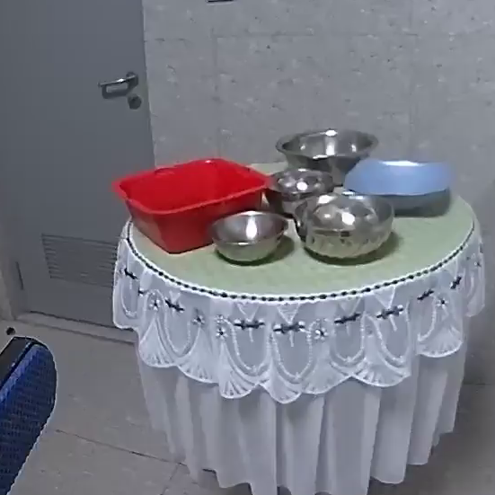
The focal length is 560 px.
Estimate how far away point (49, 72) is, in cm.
230.2
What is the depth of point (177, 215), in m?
1.013
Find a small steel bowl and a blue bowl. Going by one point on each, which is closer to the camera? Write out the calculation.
Small steel bowl: pixel (246, 239), depth ≈ 98.8 cm
Blue bowl: pixel (381, 178), depth ≈ 124.1 cm
Comparison: 98.8 < 124.1
Answer: small steel bowl
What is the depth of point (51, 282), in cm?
268.5
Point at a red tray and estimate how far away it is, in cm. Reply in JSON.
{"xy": [161, 214], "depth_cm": 100.4}
